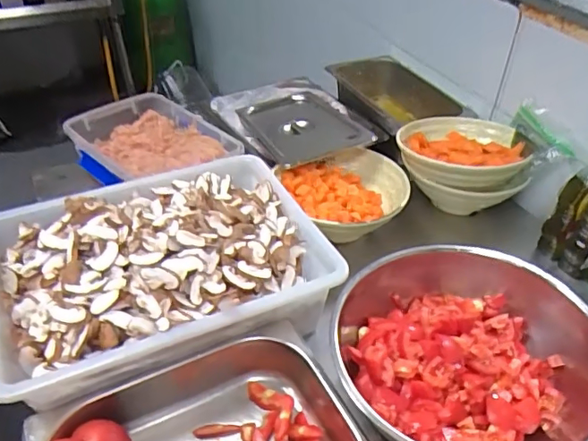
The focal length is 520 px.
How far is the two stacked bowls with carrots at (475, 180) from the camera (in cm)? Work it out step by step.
Edges: (402, 164), (532, 164)
Real size ~ 23.6 cm
Apparent size = 532 - 402 = 130 px
Depth = focal length * real size / apparent size = 520 * 23.6 / 130 = 94.4 cm
